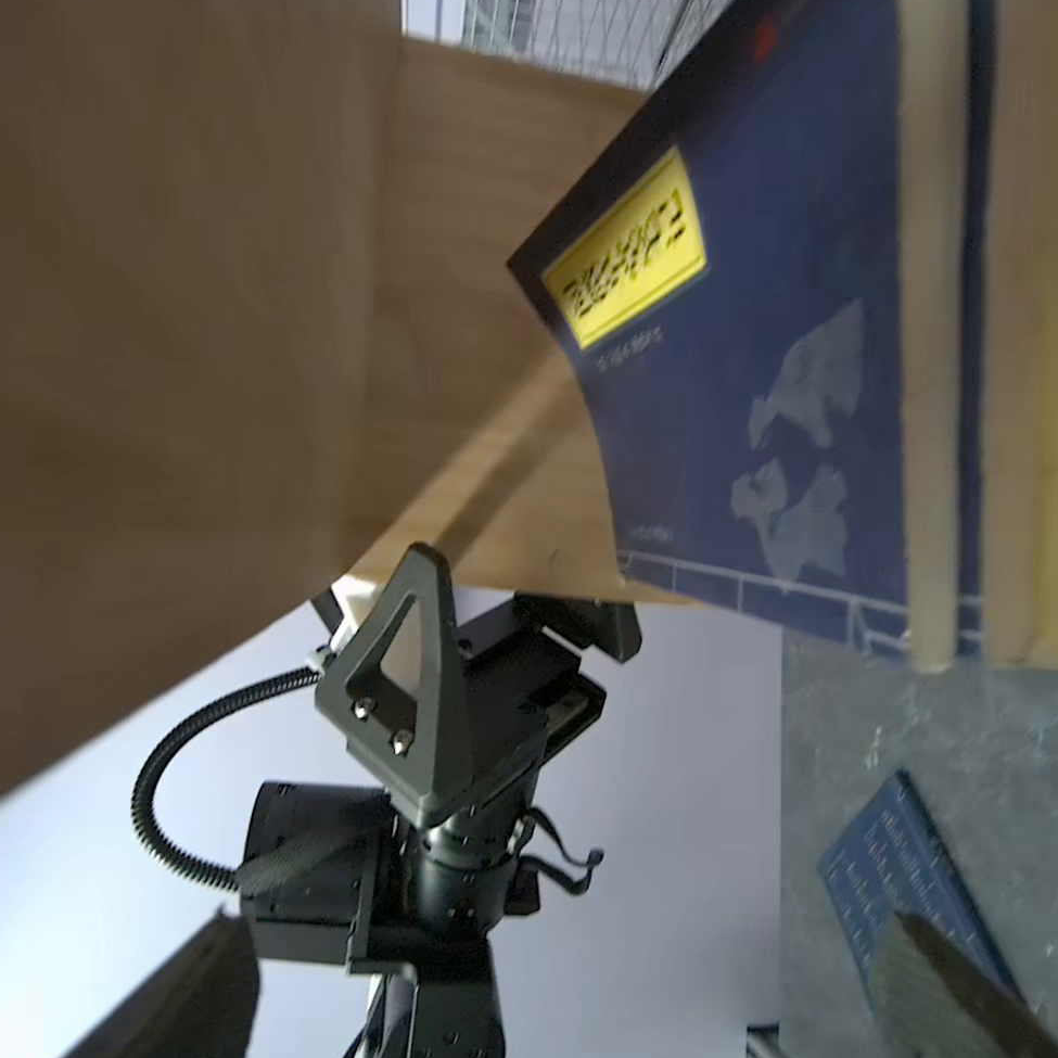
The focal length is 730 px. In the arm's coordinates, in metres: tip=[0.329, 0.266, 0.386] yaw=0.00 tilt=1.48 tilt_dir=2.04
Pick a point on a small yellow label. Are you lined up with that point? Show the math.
Small yellow label: at (637, 256)
Where the gripper would land, going straight down: right of the image
Error right in the image ≈ -0.016 m
Error up in the image ≈ 0.173 m
Image right, in the arm's axes = (cos(yaw), sin(yaw)) = (cos(0.00), sin(0.00)) = (1.000, 0.000)
Image up, in the arm's axes = (-sin(yaw), cos(yaw)) = (0.000, 1.000)
Move = error right × image right + error up × image up = -0.016 × (1.000, 0.000) + 0.173 × (0.000, 1.000) = (-0.016, 0.173) m
Target = tip + move = (0.329, 0.266) + (-0.016, 0.173) = (0.313, 0.439) m
Distance to move = √((-0.016)² + 0.173²) = 0.174 m
Lined up (within 0.02 m)? 0.174 ≥ 0.02, so no
